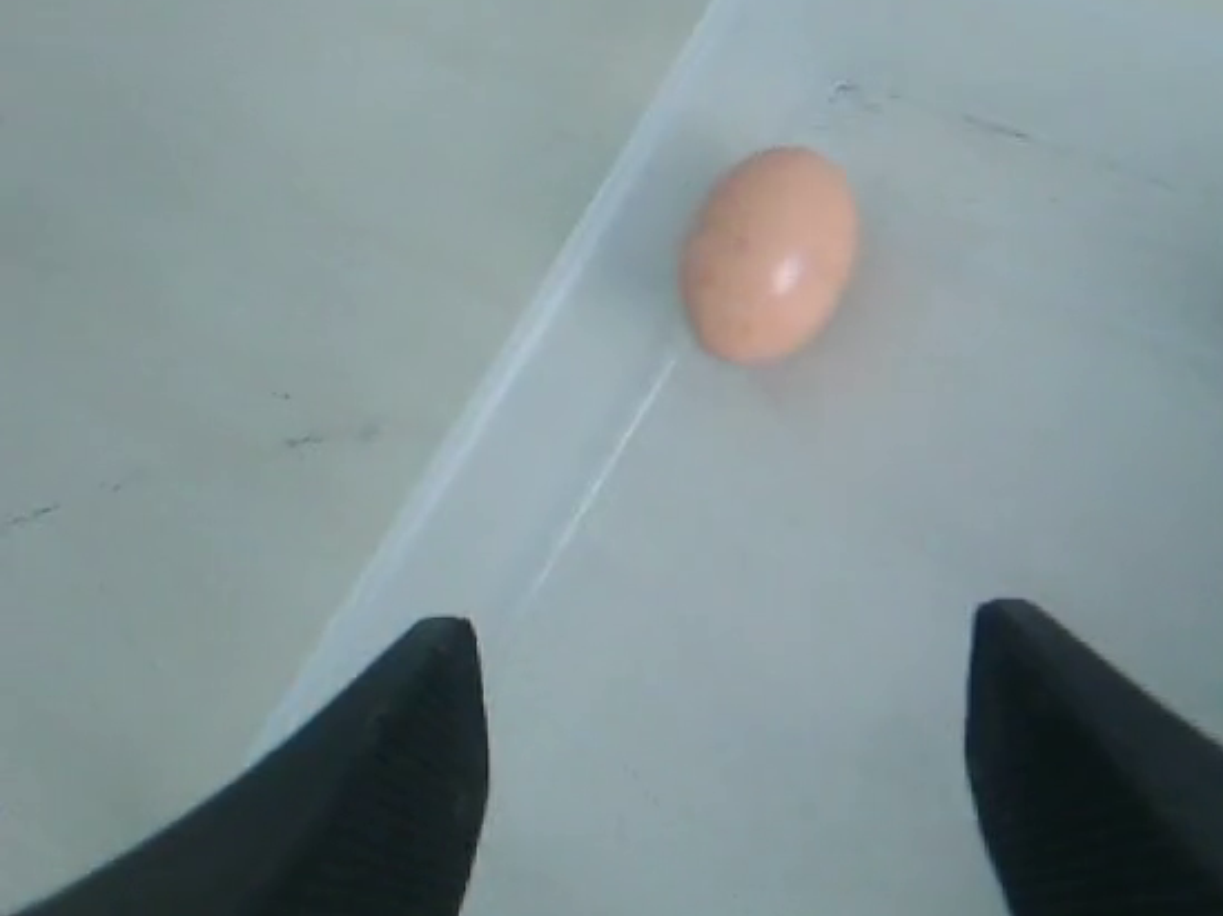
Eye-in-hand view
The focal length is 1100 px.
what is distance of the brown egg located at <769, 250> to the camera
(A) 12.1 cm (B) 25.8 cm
(B)
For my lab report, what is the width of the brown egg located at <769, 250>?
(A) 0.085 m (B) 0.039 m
(B)
